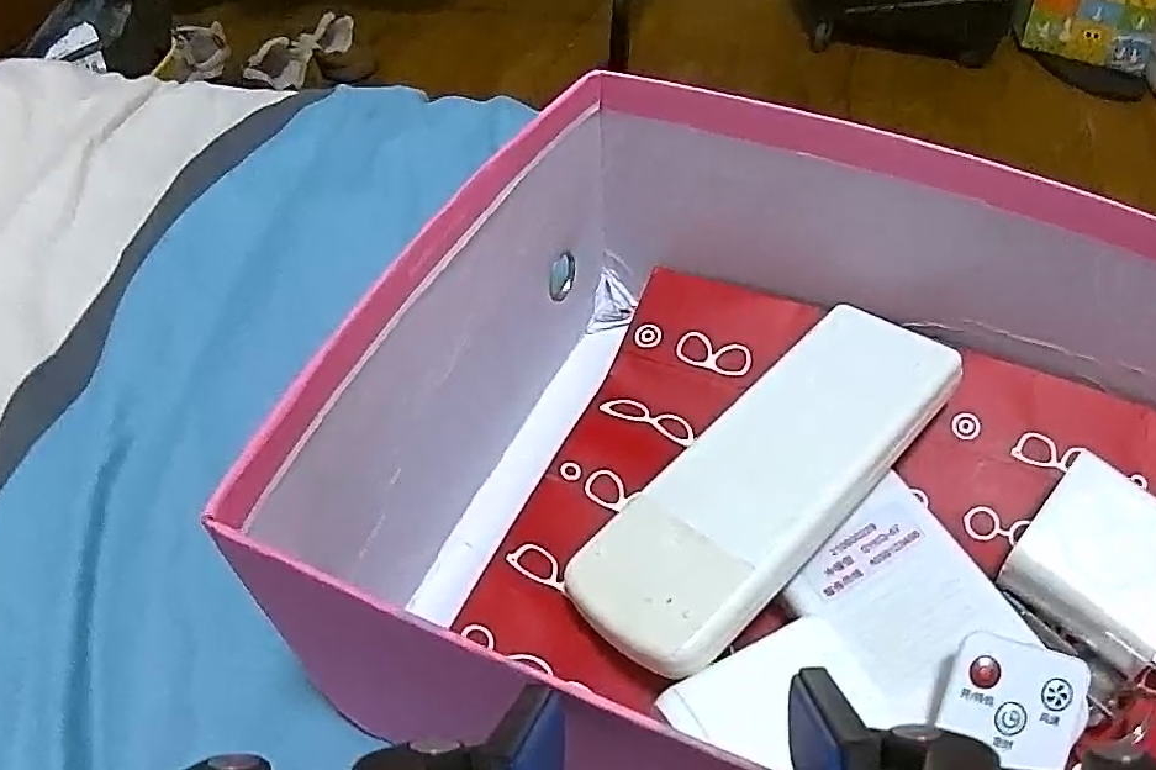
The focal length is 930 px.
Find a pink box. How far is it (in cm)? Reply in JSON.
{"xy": [412, 415], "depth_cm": 25.6}
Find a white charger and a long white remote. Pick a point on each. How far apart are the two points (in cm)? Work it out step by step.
White charger: at (1109, 550), depth ≈ 25.4 cm
Long white remote: at (770, 489), depth ≈ 26.8 cm
Offset in the image plane ≈ 10.4 cm
Depth offset = 26.8 − 25.4 = 1.4 cm
Distance = √(offset in the image plane² + depth offset²) = √(10.4² + 1.4²) = 10.5 cm
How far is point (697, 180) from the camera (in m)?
0.30
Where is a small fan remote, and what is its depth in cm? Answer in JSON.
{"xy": [1017, 700], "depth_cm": 23.2}
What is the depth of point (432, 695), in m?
0.20
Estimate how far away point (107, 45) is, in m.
0.77
